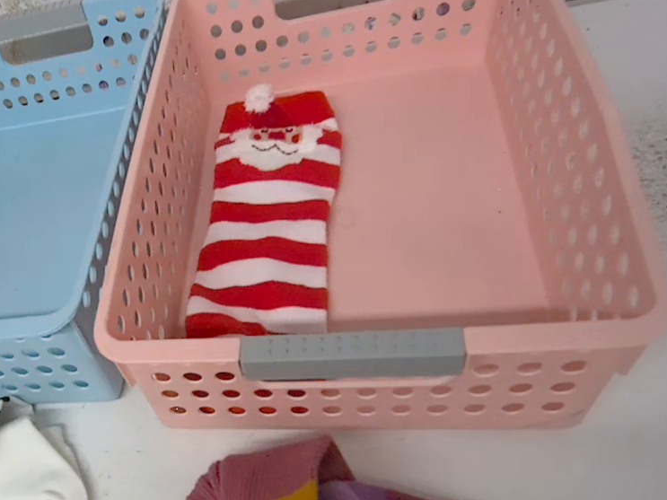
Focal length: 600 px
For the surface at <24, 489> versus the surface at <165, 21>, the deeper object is the surface at <165, 21>.
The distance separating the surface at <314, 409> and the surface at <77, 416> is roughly 135 mm.
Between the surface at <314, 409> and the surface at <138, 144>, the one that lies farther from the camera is the surface at <138, 144>.
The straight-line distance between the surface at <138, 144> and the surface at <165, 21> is 118 mm.
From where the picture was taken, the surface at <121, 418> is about 307 mm away.
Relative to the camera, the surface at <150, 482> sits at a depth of 284 mm.
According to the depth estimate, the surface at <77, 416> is 308 mm from the camera.
